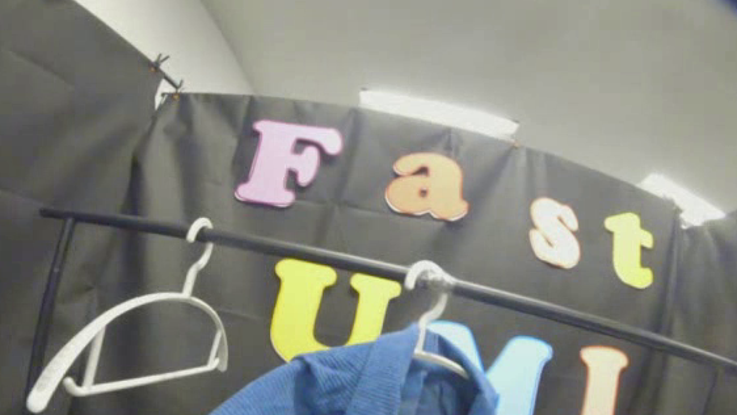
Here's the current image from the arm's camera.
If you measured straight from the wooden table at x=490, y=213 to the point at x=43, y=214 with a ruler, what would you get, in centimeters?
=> I don't see any wooden table in this image.
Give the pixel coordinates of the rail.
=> x=387, y=268
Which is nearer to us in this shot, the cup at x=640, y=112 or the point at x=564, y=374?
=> I can't find the cup in this picture.
